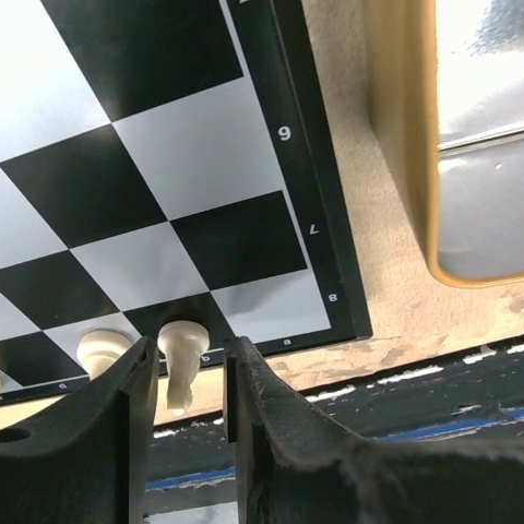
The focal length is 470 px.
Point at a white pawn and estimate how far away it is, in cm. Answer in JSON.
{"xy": [181, 337], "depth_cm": 15.8}
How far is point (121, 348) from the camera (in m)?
0.163
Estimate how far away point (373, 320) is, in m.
0.188
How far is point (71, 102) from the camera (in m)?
0.101
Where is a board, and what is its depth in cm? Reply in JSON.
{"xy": [46, 169], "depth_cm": 11.4}
